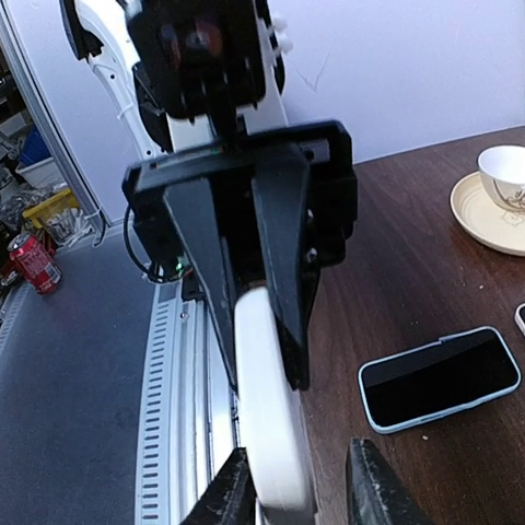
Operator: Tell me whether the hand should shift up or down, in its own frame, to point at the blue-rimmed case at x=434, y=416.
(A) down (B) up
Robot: (A)
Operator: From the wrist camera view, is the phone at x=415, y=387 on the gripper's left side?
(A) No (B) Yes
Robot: (A)
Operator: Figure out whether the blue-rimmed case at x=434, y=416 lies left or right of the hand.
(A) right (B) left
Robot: (A)
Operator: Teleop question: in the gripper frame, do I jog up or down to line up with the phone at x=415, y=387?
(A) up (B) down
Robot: (B)
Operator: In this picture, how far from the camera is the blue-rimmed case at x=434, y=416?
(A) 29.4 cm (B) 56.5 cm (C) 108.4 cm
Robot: (A)
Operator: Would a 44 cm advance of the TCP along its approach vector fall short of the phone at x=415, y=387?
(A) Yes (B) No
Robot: (B)
